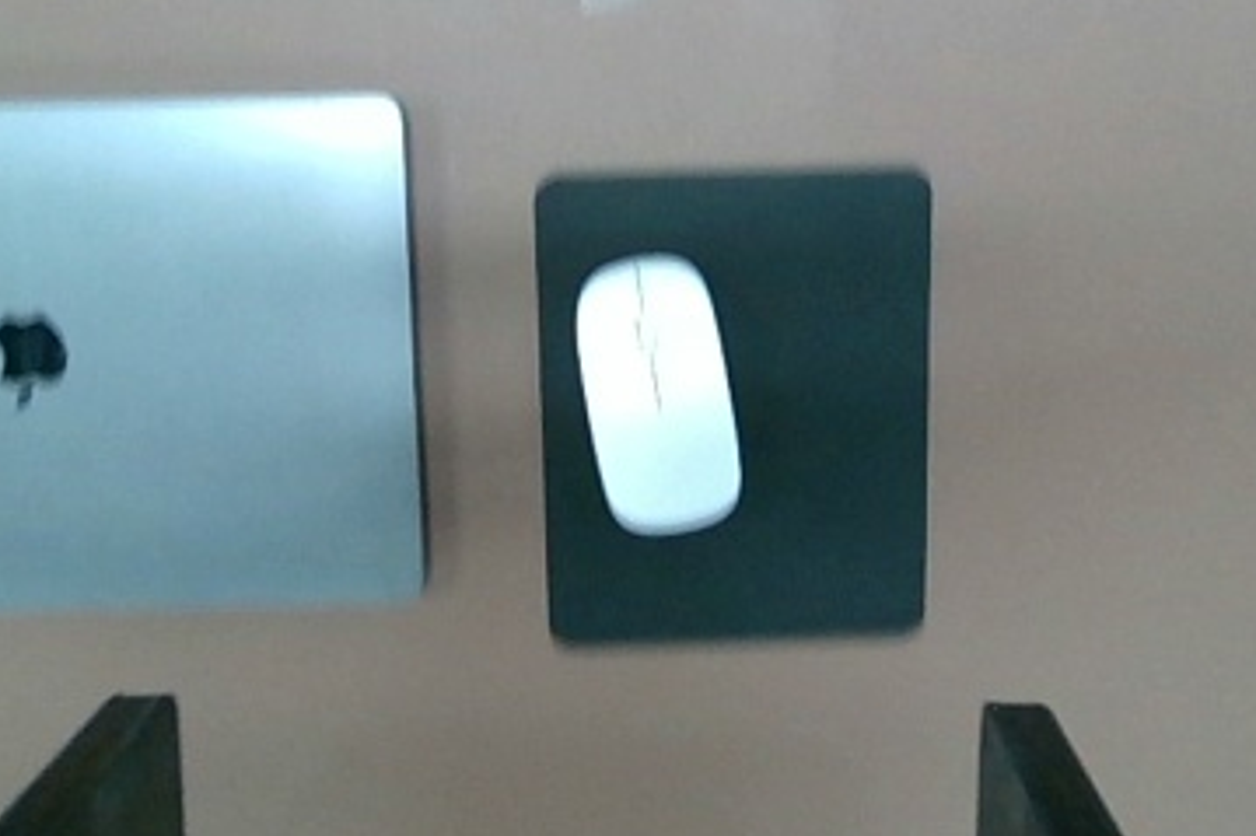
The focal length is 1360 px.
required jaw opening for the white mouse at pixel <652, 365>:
5.7 cm
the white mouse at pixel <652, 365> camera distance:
55.5 cm
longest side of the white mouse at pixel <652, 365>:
11.8 cm
